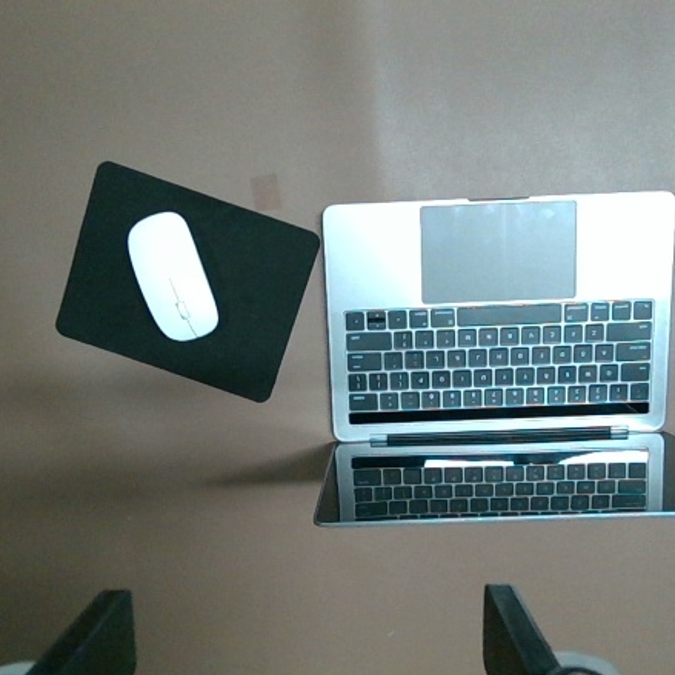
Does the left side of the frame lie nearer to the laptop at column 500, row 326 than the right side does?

No.

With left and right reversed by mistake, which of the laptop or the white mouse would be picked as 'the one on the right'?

The white mouse.

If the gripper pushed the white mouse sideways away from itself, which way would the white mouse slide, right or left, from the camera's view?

Left.

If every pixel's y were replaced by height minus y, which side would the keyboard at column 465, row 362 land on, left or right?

Right.

